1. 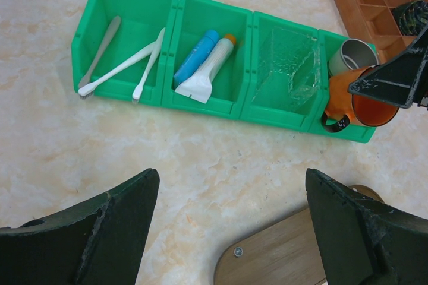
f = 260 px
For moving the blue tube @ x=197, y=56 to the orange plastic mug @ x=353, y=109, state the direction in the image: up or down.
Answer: down
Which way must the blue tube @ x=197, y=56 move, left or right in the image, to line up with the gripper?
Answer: right
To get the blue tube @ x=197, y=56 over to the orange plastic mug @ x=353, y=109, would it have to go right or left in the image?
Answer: right
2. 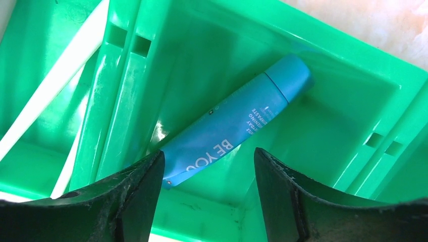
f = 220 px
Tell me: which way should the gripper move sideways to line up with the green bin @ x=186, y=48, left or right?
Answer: left
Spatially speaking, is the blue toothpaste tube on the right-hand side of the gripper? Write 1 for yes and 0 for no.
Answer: 1
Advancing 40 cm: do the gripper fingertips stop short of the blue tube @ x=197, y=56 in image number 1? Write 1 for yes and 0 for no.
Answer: 0
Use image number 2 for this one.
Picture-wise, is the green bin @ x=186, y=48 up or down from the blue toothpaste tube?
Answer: up
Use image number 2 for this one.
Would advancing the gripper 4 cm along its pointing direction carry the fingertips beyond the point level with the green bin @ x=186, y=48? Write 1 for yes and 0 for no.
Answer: 0
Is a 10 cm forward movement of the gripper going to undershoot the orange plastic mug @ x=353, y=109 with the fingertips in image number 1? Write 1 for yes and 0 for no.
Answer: 1
